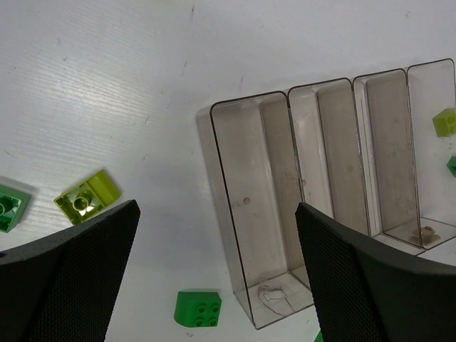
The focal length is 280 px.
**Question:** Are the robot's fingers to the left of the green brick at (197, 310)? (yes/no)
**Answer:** No

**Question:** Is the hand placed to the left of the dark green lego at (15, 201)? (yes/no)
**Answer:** No

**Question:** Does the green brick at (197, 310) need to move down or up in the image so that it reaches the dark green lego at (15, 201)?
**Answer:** up

